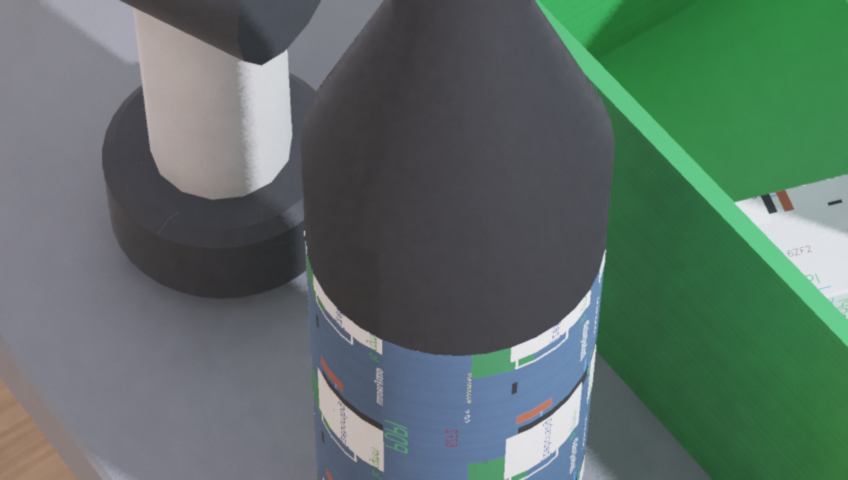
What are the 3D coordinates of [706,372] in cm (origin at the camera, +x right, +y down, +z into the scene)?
(8.1, 3.8, 79.5)

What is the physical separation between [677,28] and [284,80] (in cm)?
16.4

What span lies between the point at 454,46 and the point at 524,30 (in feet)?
0.06

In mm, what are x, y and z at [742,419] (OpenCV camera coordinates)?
(91, 51, 790)

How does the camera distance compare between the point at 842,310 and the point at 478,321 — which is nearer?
the point at 478,321

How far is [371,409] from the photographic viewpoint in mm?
708

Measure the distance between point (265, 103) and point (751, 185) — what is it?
0.17 m

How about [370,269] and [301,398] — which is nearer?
[370,269]

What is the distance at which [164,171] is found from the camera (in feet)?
2.78

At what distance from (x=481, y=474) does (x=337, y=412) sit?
1.62 inches

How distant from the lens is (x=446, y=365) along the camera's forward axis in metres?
0.68

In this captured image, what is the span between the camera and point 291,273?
864 mm

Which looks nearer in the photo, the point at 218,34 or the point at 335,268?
the point at 335,268

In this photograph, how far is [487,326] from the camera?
2.188 ft

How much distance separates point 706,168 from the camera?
894mm

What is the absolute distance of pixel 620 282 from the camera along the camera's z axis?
0.81 metres

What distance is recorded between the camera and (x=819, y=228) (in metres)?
0.84

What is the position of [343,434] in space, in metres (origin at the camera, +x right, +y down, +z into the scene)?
(-0.021, 0.051, 0.731)

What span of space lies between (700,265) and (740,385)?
0.131 ft

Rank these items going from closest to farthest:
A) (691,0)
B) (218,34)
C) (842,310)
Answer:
(218,34) → (842,310) → (691,0)

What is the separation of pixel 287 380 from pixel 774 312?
0.18 m

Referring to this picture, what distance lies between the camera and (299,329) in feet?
2.82

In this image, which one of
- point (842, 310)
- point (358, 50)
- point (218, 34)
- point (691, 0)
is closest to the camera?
point (358, 50)
